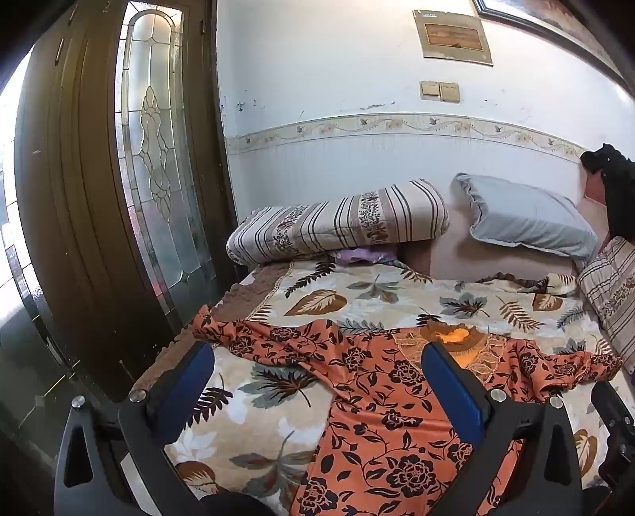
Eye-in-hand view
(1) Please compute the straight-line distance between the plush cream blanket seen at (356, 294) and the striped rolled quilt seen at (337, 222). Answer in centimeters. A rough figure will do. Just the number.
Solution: 21
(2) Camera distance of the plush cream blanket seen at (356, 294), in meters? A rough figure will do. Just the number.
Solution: 0.70
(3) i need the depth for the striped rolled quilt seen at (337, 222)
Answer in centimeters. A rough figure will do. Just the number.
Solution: 69
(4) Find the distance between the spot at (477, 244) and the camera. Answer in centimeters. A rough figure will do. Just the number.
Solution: 68
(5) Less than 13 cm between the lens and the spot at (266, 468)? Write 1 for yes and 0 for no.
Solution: 0
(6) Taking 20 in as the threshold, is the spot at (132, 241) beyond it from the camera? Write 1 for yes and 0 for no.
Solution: 1
